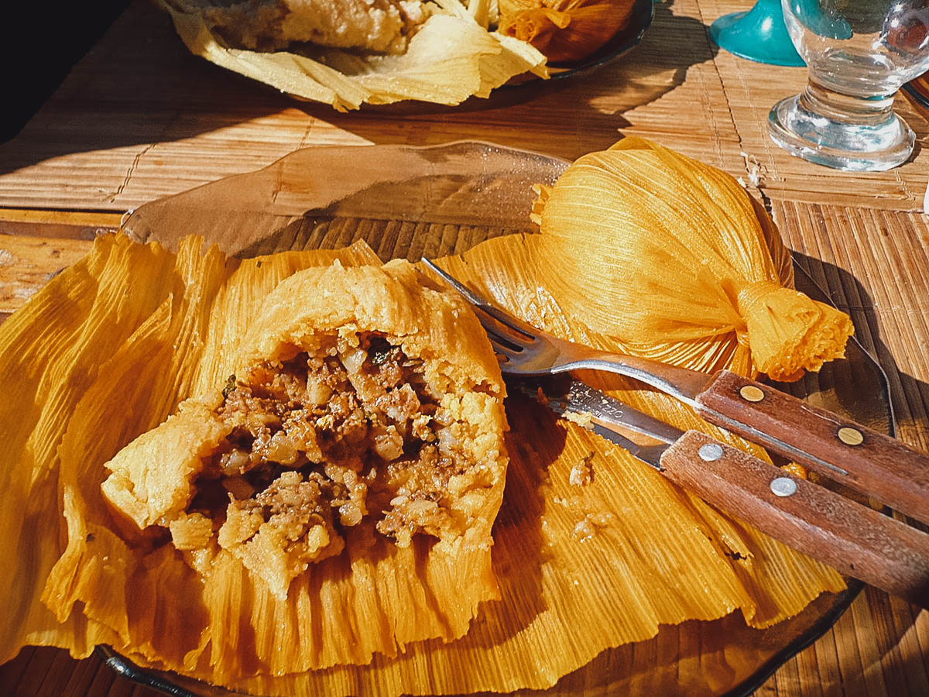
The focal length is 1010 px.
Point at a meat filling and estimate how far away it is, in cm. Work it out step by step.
Position in the image: (326, 454)
Opposite edges: (186, 512), (437, 406)
Size in pixels = sqrt((437 - 186)^2 + (512 - 406)^2) = 272 px
True size: about 8.2 cm
Depth = focal length * true size / size in pixels = 1010 * 8.2 / 272 = 30.4 cm
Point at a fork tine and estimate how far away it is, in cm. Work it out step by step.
Position in the image: (485, 305)
Opposite edges: (422, 260), (534, 338)
Size in pixels = sqrt((534 - 422)^2 + (338 - 260)^2) = 136 px
True size: about 4.9 cm
Depth = focal length * true size / size in pixels = 1010 * 4.9 / 136 = 36.4 cm
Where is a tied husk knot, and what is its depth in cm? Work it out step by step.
Position in the image: (790, 330)
Opposite edges: (737, 305), (844, 356)
Size in pixels = sqrt((844 - 737)^2 + (356 - 305)^2) = 119 px
True size: about 3.7 cm
Depth = focal length * true size / size in pixels = 1010 * 3.7 / 119 = 31.4 cm
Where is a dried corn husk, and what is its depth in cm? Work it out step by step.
Position in the image: (679, 266)
Opposite edges: (545, 190), (841, 355)
Size in pixels = sqrt((841 - 545)^2 + (355 - 190)^2) = 339 px
True size: about 11.8 cm
Depth = focal length * true size / size in pixels = 1010 * 11.8 / 339 = 35.2 cm
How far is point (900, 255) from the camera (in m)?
0.43
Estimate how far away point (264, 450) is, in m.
0.30
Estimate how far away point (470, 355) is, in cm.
31.2
